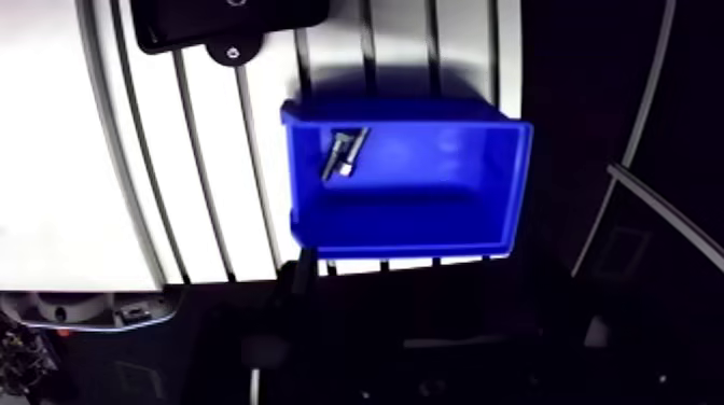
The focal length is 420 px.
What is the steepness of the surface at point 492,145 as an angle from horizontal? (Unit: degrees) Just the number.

89

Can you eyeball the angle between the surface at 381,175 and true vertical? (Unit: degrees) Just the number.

88

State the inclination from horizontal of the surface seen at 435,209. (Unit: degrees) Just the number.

84

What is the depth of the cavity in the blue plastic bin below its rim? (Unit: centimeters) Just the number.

7.5

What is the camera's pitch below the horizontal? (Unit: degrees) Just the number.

62

